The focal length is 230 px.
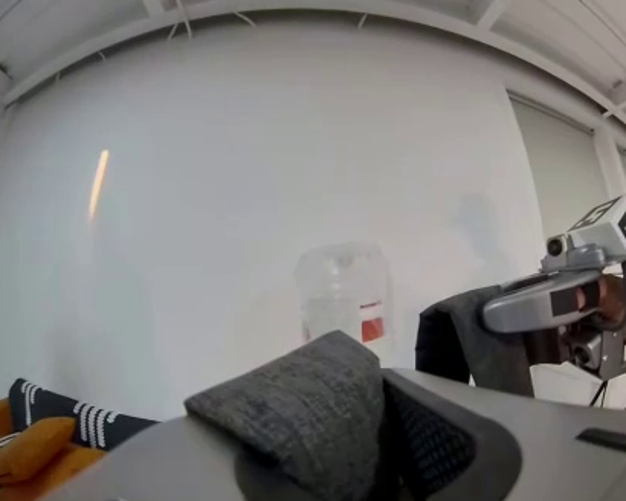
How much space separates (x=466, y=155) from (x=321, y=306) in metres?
1.008

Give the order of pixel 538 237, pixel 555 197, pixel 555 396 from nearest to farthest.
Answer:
pixel 555 396 → pixel 538 237 → pixel 555 197

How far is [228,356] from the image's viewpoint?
32.51 inches

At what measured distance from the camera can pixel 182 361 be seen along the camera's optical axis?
2.711ft

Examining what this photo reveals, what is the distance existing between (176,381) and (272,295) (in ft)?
1.781

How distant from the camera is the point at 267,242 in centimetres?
88.4

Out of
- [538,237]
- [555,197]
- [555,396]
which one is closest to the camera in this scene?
[555,396]

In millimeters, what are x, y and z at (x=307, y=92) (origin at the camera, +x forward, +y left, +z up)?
(983, 50, 746)

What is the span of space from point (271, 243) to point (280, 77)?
83.1 centimetres

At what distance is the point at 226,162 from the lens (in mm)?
939

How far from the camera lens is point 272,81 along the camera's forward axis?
99.8 cm

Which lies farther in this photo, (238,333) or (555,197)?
(555,197)

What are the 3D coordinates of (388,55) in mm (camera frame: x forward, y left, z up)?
(1018, -369, 1098)

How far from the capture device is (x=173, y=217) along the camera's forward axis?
91.1cm

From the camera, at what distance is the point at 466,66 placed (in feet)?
3.350

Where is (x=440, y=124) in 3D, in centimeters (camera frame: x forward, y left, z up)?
(94.8, -60.6, 64.1)

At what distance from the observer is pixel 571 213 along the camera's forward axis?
3.224 ft

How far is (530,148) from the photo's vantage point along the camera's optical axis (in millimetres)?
1040

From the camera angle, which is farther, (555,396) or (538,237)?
(538,237)

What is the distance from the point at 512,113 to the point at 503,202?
69.4 centimetres

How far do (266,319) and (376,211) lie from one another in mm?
597

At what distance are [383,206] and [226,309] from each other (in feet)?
2.400
